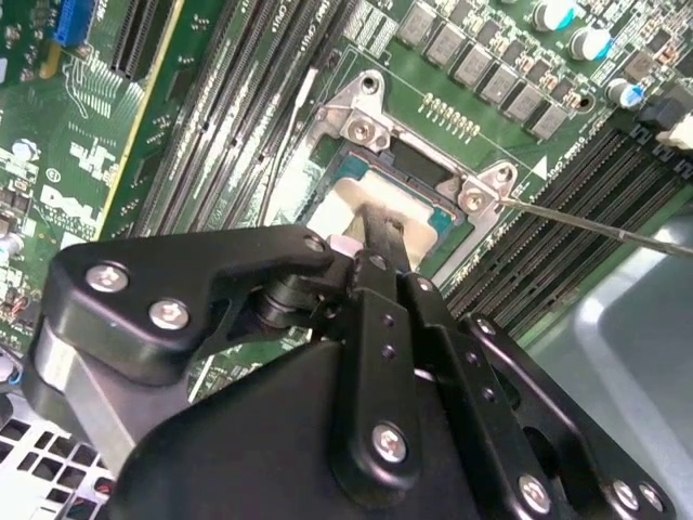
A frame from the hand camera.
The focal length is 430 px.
Seen from the camera, the surface at <507, 457> lies at a depth of 0.07 metres.
The range from the camera to the top plate seen at <416, 213> is 0.16 metres.
From the surface at <602, 150> to the top plate seen at <416, 213> it is 0.07 metres.
In this photo, of the surface at <112, 352> and the surface at <366, 186>, the more distant one is the surface at <366, 186>.
The surface at <242, 89> is at a depth of 0.14 metres.
